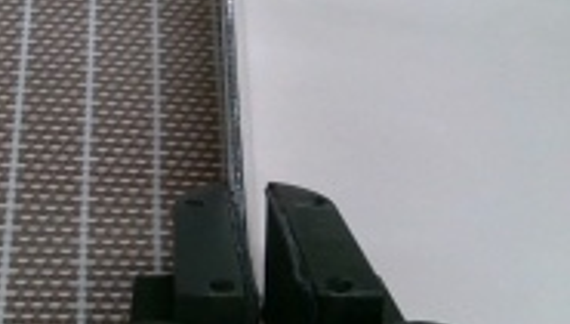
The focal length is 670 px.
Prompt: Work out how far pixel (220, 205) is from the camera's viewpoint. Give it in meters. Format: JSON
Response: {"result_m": 0.086}

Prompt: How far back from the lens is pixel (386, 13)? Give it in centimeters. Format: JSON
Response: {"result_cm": 15.5}

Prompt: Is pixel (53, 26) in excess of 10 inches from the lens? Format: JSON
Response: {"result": false}

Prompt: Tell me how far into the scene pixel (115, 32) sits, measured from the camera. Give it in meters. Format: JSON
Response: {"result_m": 0.133}

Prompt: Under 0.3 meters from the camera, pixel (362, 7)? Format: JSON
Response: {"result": true}

